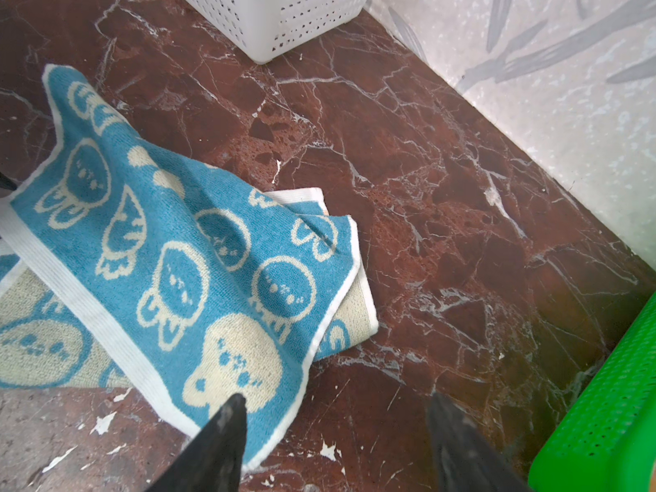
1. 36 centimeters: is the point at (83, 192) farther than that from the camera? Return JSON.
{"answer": false}
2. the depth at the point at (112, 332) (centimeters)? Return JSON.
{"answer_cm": 18.4}
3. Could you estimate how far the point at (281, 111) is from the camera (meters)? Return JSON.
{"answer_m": 0.303}
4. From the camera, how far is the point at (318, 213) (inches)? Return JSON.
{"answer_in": 10.2}
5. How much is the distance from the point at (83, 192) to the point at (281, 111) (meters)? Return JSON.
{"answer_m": 0.188}
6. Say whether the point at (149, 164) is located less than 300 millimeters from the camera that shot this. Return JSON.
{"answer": true}
